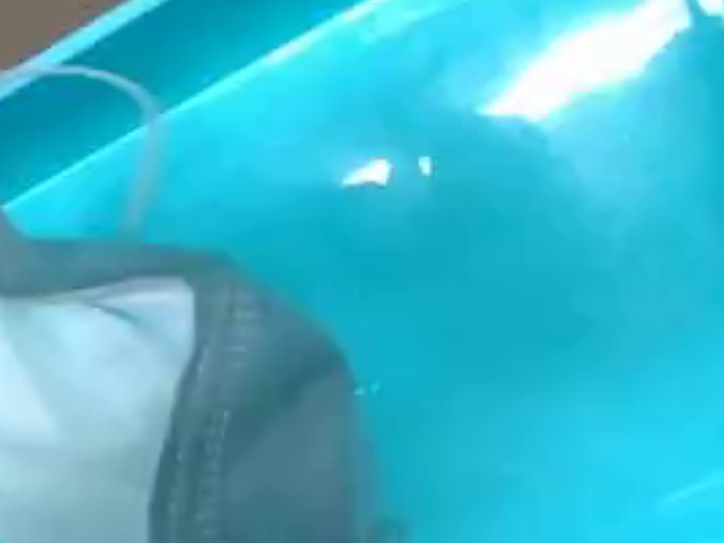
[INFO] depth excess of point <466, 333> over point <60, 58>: 0.09 m
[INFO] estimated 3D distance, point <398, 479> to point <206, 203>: 0.11 m
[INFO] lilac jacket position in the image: Not in this picture
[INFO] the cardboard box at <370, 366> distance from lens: No cardboard box in this image
